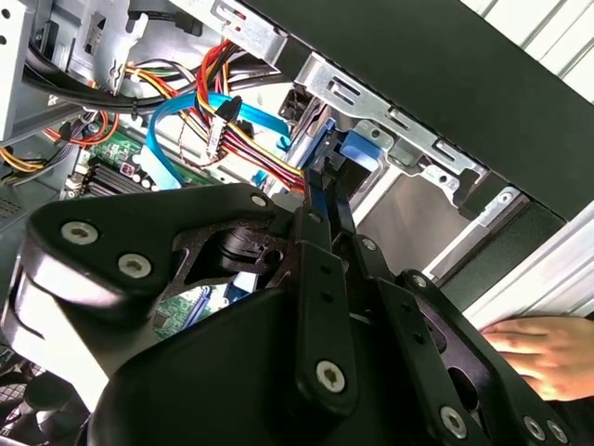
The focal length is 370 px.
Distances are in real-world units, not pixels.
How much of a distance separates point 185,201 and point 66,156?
0.293m

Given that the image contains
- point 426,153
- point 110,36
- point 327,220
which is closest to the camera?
point 327,220

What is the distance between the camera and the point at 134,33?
9.01 inches

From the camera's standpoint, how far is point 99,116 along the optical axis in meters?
0.299

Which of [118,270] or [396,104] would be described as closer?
[118,270]

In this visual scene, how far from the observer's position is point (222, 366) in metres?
0.066

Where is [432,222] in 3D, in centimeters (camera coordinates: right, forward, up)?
(8.4, 22.5, -0.1)

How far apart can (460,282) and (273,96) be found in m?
0.203

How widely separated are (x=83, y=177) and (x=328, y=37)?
0.268 meters

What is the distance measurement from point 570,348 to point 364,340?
40.0 centimetres

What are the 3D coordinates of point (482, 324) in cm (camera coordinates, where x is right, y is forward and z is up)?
(20.5, 40.2, -11.4)

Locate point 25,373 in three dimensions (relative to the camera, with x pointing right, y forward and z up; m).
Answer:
(-0.259, 0.348, -0.145)

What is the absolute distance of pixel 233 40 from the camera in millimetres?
127

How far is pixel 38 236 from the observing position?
0.065 metres

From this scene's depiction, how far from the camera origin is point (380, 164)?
163mm

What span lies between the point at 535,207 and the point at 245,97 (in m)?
0.225

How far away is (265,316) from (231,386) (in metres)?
0.020

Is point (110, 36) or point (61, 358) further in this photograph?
point (110, 36)

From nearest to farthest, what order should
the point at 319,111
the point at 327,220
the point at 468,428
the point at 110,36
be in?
1. the point at 468,428
2. the point at 327,220
3. the point at 319,111
4. the point at 110,36

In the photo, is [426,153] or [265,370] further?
[426,153]

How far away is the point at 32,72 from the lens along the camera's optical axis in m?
0.197

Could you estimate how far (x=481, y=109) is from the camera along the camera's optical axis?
0.128 m

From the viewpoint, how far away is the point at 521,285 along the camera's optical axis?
0.374 m
